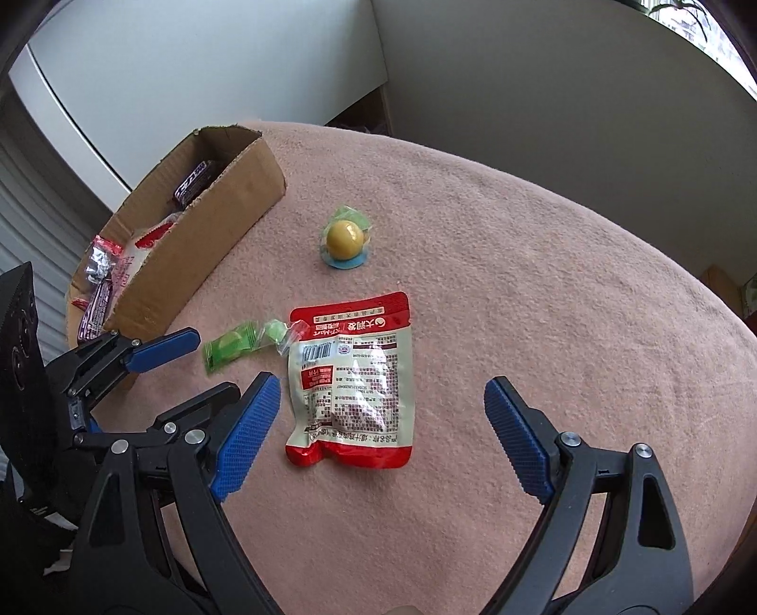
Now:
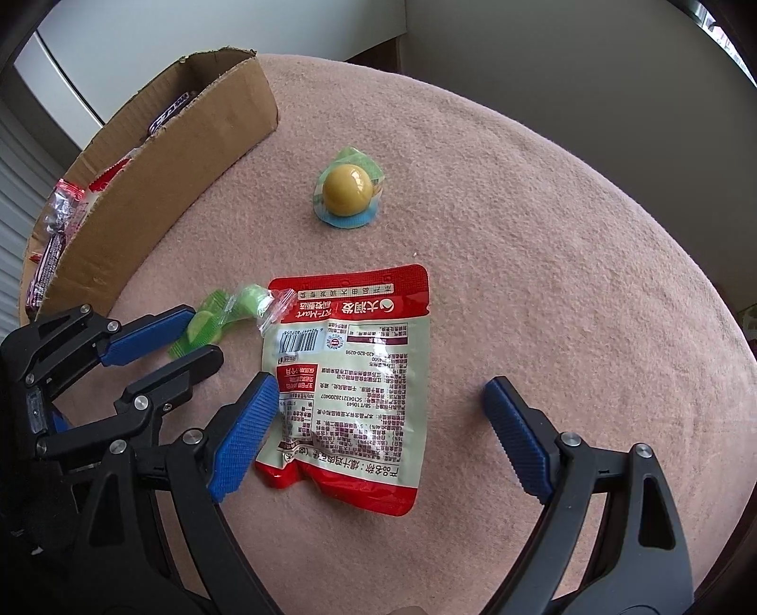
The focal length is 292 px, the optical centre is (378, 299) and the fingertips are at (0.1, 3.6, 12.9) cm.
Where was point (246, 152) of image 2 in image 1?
[263, 214]
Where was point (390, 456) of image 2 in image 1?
[390, 428]
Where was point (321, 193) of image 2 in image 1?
[325, 244]
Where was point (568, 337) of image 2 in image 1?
[526, 329]
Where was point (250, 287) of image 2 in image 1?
[271, 322]
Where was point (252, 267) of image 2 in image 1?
[279, 303]
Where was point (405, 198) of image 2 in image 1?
[388, 241]
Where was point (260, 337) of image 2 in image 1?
[282, 355]
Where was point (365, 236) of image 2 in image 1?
[361, 273]
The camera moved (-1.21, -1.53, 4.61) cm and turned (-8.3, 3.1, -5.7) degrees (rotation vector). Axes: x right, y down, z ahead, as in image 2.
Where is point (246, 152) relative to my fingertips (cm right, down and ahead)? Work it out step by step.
In image 1: (263, 214)
Lens distortion: too large to triangulate
Depth ≈ 17.0 cm
Right of the camera ≈ -9.2 cm
Down from the camera ≈ -10.2 cm
Offset = (right, down, depth) − fingertips = (-9.2, -10.2, 17.0) − (0.1, 3.6, 12.9) = (-9.3, -13.8, 4.1) cm
Is that point where the fingertips would close? no
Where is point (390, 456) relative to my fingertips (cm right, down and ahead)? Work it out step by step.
In image 1: (390, 428)
Lens distortion: too large to triangulate
Depth ≈ 10.0 cm
Right of the camera ≈ 0.4 cm
Down from the camera ≈ 6.0 cm
Offset = (right, down, depth) − fingertips = (0.4, 6.0, 10.0) − (0.1, 3.6, 12.9) = (0.3, 2.4, -2.9) cm
Is that point where the fingertips would close? maybe
